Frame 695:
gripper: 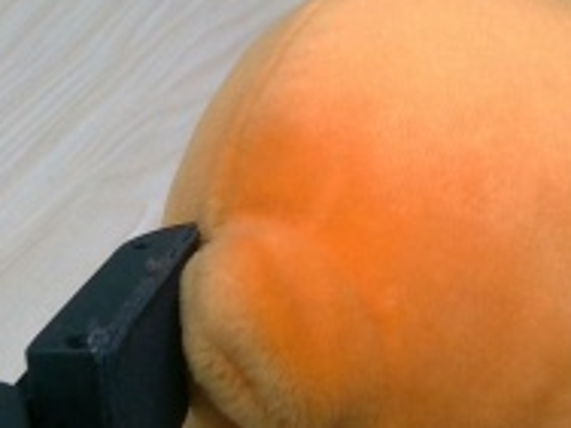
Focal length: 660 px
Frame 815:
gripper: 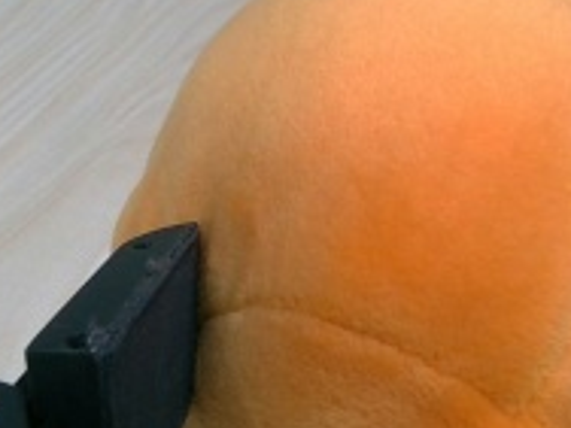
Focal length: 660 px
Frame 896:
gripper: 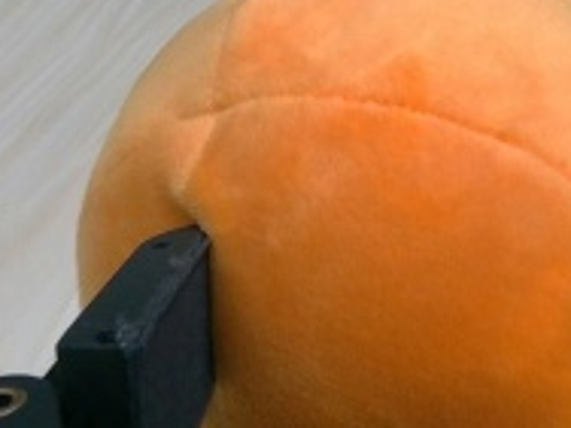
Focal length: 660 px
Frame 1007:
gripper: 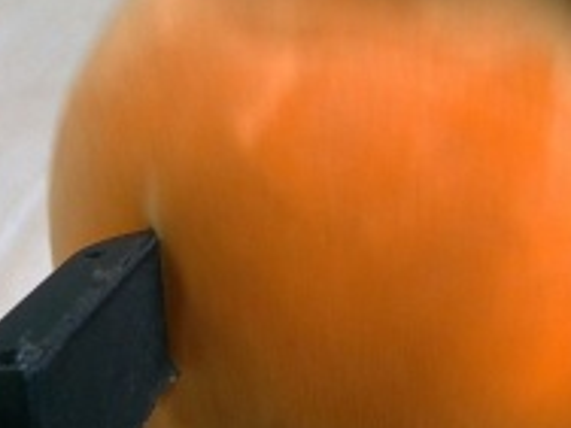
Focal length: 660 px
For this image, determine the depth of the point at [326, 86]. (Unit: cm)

It's 7.5 cm away.

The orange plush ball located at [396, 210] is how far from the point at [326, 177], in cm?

0.9 cm or so.

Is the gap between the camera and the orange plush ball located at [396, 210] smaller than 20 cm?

yes

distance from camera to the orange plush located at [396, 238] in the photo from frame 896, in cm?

About 8.0 cm.

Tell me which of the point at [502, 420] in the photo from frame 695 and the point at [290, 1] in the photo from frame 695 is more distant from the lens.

The point at [290, 1] in the photo from frame 695 is further away.

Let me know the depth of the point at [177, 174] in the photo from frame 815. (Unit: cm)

I'd estimate 9.8 cm.

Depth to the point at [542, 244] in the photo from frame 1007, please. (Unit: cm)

About 7.1 cm from the camera.

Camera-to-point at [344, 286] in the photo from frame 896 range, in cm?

Close to 8.1 cm.

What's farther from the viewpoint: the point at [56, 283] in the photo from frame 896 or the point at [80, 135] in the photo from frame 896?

The point at [80, 135] in the photo from frame 896.

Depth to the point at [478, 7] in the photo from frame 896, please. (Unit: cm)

About 8.9 cm.

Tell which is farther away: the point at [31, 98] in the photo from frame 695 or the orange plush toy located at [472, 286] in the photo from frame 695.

The point at [31, 98] in the photo from frame 695 lies farther out.

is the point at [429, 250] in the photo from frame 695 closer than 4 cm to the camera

no

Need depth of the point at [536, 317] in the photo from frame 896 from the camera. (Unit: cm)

About 7.8 cm from the camera.

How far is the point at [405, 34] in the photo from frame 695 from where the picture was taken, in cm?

Depth: 9.5 cm.

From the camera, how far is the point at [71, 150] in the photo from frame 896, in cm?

Depth: 24.8 cm.

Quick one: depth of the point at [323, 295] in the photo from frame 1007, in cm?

Around 7.9 cm.

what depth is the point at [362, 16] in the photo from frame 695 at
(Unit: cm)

It's 9.7 cm away.

